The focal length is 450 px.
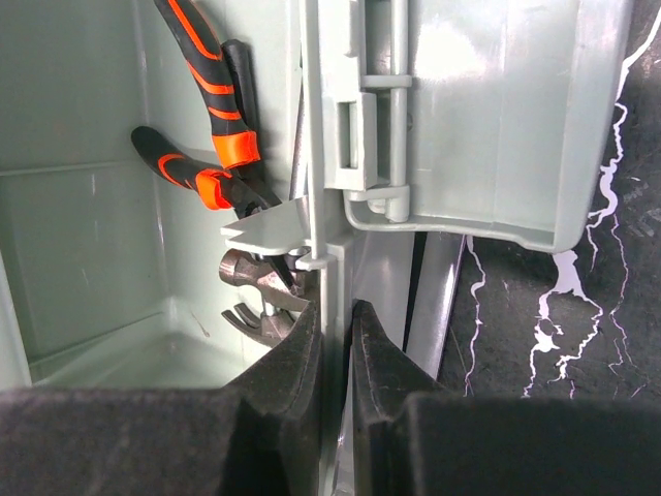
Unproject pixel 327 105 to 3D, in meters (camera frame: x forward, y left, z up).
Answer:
(0.106, 0.001, 0.034)

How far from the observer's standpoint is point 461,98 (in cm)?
10.2

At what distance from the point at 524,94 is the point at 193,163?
0.194 meters

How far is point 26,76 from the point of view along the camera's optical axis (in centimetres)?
23.6

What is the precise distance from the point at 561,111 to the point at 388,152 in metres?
0.039

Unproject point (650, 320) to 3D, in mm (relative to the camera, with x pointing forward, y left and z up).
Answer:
(165, -122, -28)

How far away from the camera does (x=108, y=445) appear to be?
3.1cm

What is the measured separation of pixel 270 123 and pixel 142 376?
0.607ft

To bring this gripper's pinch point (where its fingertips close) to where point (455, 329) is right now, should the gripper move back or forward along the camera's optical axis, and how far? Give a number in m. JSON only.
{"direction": "forward", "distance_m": 0.064}

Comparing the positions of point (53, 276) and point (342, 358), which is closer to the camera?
point (342, 358)

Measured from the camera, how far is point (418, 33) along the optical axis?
101mm

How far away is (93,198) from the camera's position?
0.885 feet

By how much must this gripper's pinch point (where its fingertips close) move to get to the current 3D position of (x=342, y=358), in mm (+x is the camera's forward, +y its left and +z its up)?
(-35, -6, -9)

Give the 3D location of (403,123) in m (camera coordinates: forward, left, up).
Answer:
(0.107, -0.017, 0.030)

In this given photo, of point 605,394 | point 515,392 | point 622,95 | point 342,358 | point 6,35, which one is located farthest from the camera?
point 6,35

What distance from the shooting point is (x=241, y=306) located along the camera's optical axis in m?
0.269

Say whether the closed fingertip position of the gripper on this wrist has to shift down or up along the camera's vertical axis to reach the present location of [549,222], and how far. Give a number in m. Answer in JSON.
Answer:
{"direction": "up", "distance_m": 0.025}

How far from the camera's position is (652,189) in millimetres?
155

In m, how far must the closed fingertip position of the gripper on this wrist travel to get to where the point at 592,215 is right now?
0.110

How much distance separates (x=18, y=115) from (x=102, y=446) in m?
0.264

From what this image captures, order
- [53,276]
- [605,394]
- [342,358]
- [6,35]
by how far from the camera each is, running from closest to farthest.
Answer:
[342,358] < [605,394] < [6,35] < [53,276]

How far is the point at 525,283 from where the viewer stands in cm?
18.9

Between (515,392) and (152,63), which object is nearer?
(515,392)

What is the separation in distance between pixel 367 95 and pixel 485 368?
155mm

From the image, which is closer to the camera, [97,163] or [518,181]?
[518,181]

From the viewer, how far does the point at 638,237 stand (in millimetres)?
161

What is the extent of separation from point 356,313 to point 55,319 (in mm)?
216
